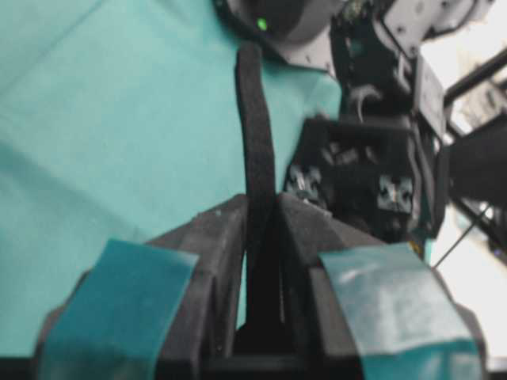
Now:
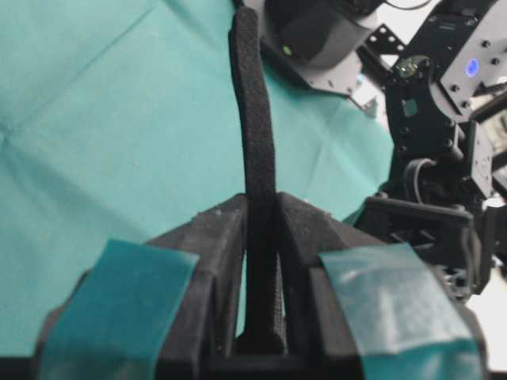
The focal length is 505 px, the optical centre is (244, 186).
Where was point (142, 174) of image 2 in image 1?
[114, 156]
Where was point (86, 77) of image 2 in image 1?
[53, 57]
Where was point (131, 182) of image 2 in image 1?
[103, 165]
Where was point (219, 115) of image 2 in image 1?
[194, 93]
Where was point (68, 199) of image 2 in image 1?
[37, 184]
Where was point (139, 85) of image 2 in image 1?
[108, 64]
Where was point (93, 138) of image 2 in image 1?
[61, 120]
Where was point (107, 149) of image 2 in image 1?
[76, 131]
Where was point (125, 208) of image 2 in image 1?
[97, 192]
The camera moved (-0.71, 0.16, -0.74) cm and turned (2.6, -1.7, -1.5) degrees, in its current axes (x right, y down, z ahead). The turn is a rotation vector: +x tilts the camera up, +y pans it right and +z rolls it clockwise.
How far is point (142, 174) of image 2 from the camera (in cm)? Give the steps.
Match in image 1: (114, 156)
Lens distortion: small
With the camera's turn undone = (114, 156) rotated by (-2.6, 1.7, 1.5) degrees = (131, 176)
Disparity in x = 131 - 142 = -11 px
Pixels from centre = 131 - 244 = -113 px
Depth = (focal length * move right - pixels from centre * move ahead) / disparity = (505 * (-0.71) - (-113) * (-0.74)) / (-11) = (-358.55 - 83.62) / (-11) = -442.17 / (-11) = 40.2 cm
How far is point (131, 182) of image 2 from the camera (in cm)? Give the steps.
Match in image 1: (103, 165)
Lens distortion: small
With the camera's turn undone = (103, 165) rotated by (-2.6, 1.7, 1.5) degrees = (119, 185)
Disparity in x = 119 - 131 = -12 px
Pixels from centre = 119 - 244 = -125 px
Depth = (focal length * move right - pixels from centre * move ahead) / disparity = (505 * (-0.71) - (-125) * (-0.74)) / (-12) = (-358.55 - 92.5) / (-12) = -451.05 / (-12) = 37.6 cm
